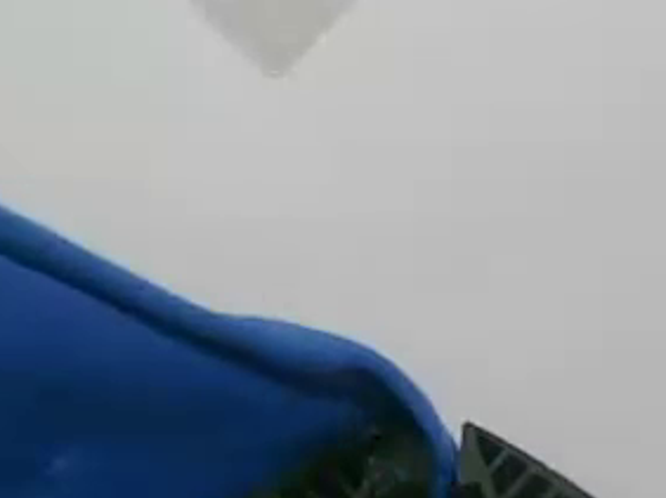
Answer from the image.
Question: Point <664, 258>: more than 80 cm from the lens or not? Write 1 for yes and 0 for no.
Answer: 0

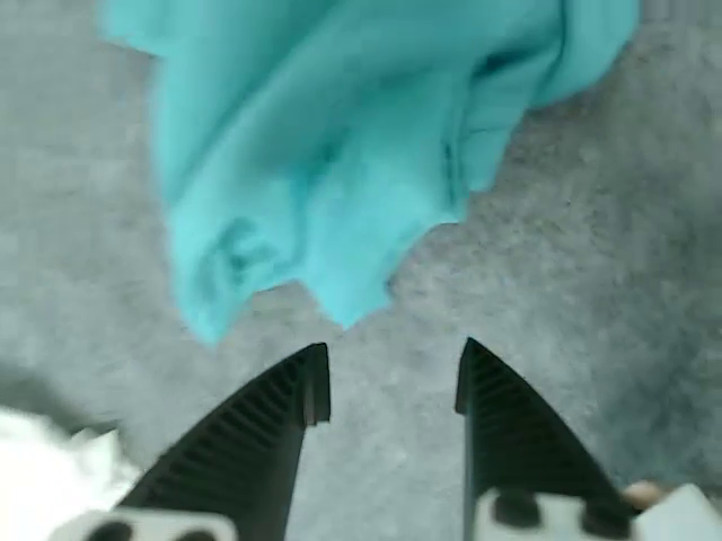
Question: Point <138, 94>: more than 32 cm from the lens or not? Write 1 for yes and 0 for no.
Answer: 0

